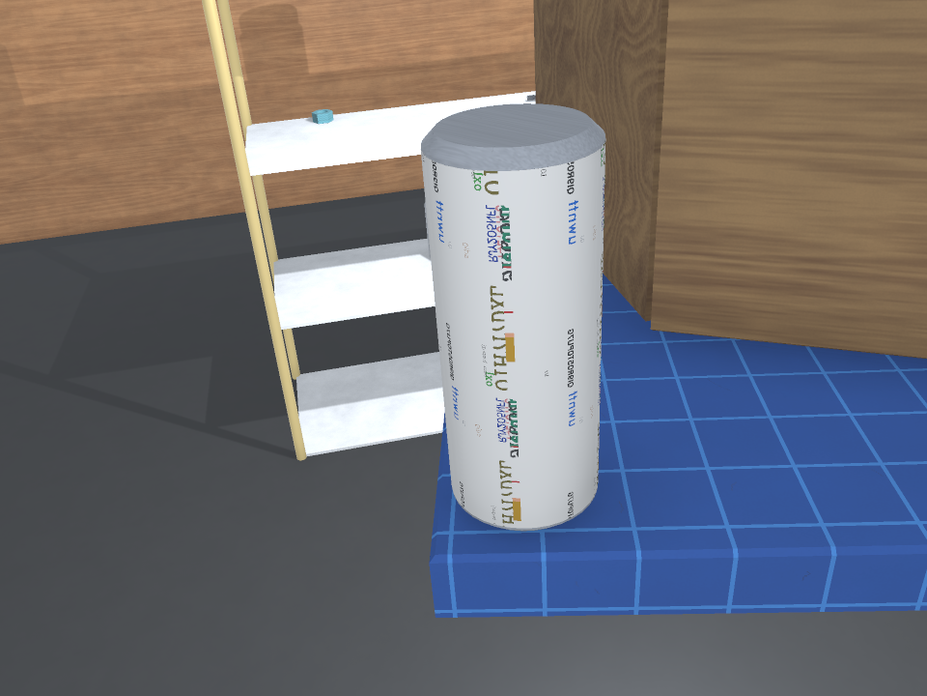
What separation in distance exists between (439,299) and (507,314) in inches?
0.99

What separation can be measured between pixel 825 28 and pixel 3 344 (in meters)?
2.093

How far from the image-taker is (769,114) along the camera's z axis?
329 mm

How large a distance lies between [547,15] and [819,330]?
0.785 feet

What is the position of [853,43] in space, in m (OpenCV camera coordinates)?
(0.144, -0.113, 0.307)

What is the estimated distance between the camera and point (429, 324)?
1.940 m

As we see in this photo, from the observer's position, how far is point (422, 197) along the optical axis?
268.6 centimetres

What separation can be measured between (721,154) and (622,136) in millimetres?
66

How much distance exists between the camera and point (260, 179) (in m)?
1.546

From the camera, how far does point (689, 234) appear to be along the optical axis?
0.364 m

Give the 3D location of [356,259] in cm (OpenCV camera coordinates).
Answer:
(-20.8, -17.2, 161.3)

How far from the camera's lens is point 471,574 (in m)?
0.279

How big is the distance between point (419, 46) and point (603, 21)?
2288 millimetres

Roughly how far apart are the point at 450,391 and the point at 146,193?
256.7cm

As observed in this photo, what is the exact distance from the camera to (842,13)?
303mm

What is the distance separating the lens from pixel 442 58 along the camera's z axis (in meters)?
2.573

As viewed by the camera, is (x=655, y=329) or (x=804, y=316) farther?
(x=655, y=329)

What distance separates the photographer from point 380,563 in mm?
1281

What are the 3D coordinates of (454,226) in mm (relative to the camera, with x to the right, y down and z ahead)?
(-3, -34, 232)

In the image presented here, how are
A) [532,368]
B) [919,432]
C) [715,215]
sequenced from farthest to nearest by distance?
[715,215], [919,432], [532,368]

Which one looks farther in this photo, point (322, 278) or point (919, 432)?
point (322, 278)

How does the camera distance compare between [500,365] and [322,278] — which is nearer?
[500,365]

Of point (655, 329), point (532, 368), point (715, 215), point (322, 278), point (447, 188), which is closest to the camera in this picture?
point (447, 188)
